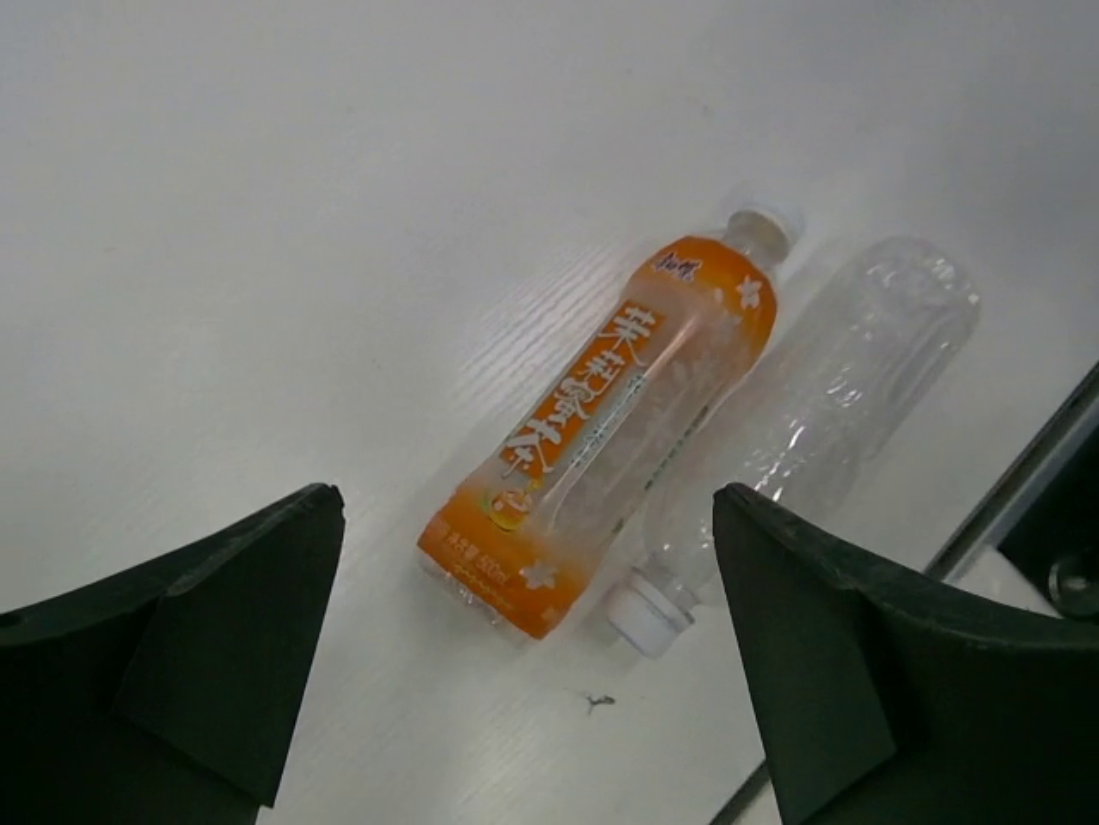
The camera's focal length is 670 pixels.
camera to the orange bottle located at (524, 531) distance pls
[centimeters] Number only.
23.6
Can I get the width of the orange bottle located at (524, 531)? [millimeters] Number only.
53
